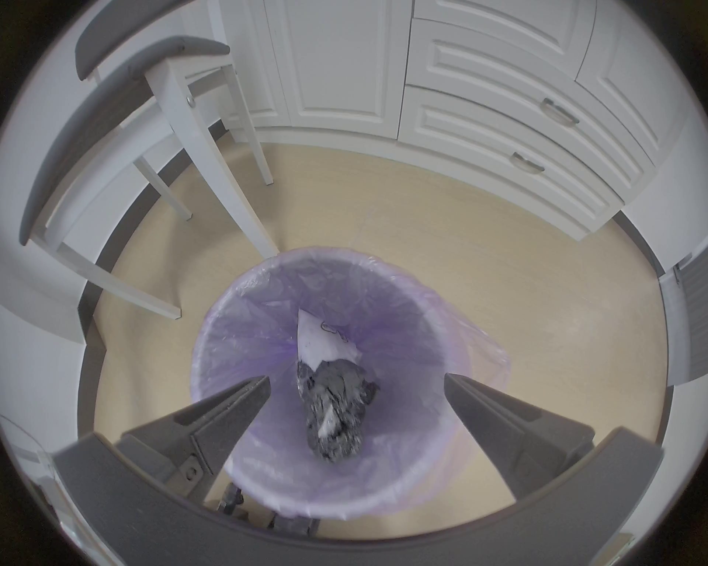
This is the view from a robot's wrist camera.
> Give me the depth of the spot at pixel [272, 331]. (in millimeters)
About 211 mm
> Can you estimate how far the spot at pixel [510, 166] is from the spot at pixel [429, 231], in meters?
About 0.349 m
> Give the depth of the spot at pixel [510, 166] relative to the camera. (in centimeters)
About 41.5 cm
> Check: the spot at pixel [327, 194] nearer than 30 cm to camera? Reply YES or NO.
NO
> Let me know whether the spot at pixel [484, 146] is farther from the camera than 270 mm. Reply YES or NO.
YES
